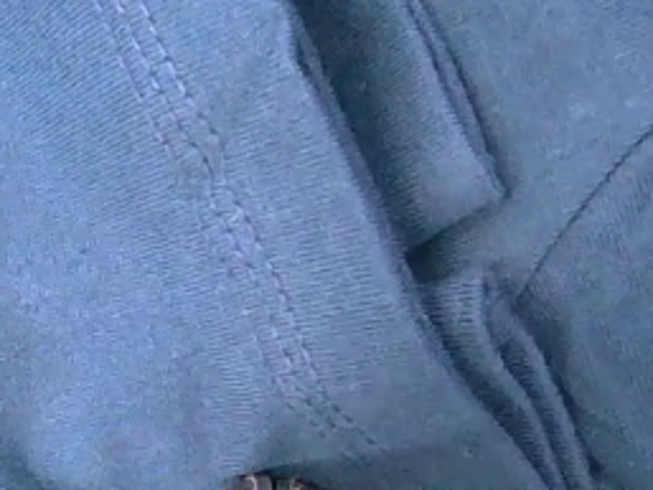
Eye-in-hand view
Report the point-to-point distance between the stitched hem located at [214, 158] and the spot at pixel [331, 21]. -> Approx. 2.2 cm
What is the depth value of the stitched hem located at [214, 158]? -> Approx. 12.6 cm
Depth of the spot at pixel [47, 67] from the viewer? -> Approx. 13.2 cm
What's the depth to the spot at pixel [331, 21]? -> Approx. 12.8 cm
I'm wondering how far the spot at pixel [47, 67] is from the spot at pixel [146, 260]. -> Approx. 2.8 cm
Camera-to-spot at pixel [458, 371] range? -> Approx. 12.5 cm
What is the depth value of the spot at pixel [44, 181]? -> Approx. 13.5 cm
